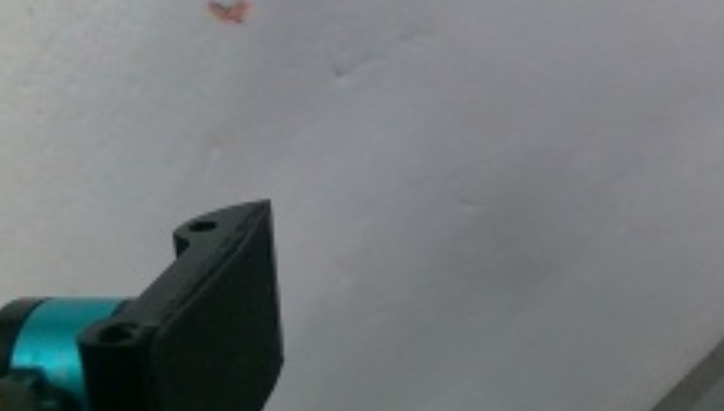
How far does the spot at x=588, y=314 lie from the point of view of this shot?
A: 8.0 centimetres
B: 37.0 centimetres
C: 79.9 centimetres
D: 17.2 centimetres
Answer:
D
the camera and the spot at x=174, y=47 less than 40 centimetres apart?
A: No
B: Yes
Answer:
B
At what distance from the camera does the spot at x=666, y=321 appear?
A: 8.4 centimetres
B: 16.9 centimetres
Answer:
B
